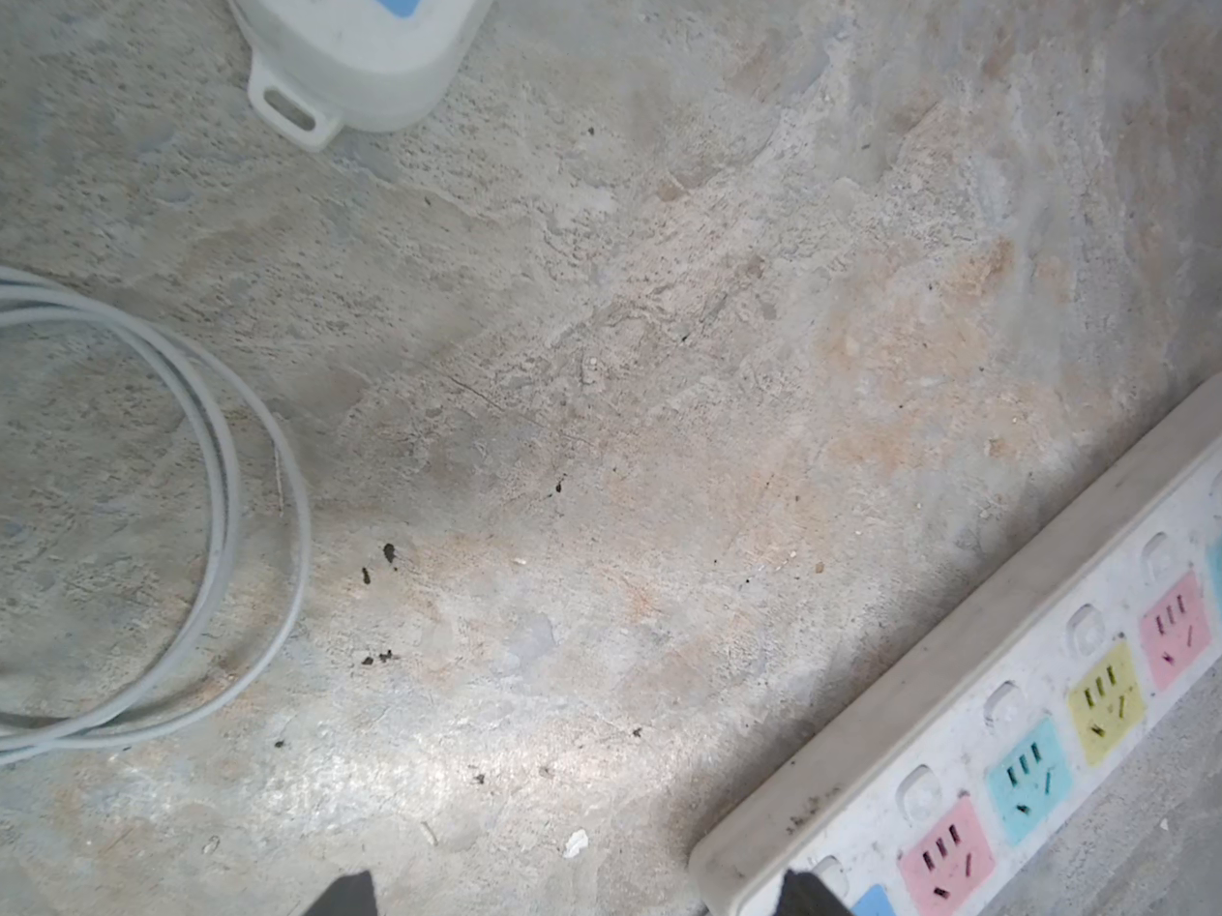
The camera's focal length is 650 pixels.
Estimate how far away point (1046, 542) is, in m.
0.247
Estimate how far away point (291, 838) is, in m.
0.171
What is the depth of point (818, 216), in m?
0.203
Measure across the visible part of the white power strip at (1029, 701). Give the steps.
Physical size ≈ 8.5 cm
Opposite edges: (950, 614), (1101, 780)
Size in the image = √((1101 − 950)² + (780 − 614)²) = 224 px
